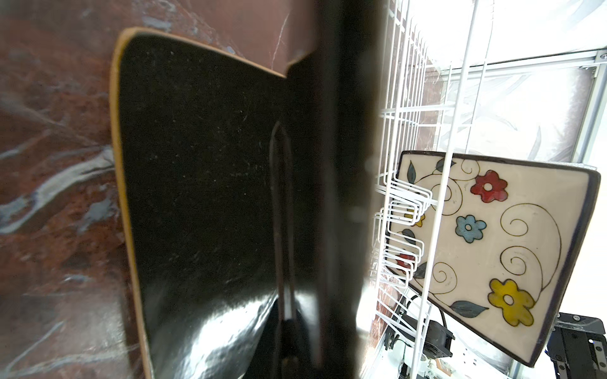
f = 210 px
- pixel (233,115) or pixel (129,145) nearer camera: pixel (129,145)
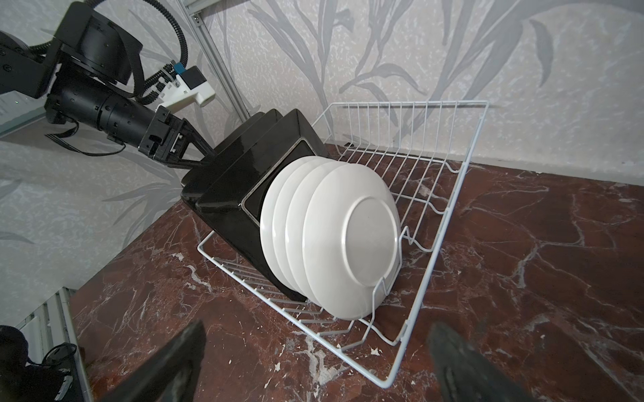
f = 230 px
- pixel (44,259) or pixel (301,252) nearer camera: pixel (301,252)
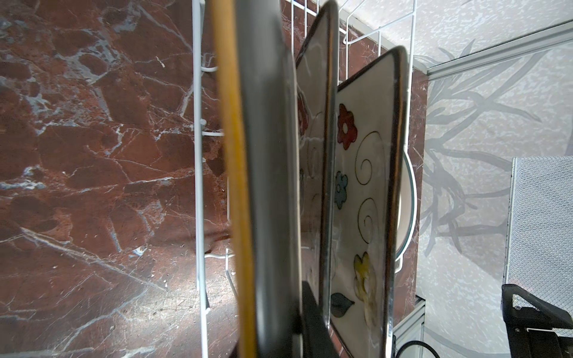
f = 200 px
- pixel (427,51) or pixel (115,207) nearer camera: pixel (115,207)
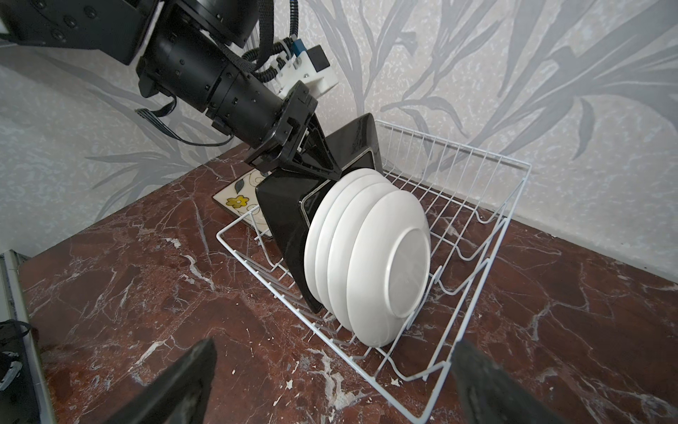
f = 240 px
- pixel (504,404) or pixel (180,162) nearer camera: pixel (504,404)
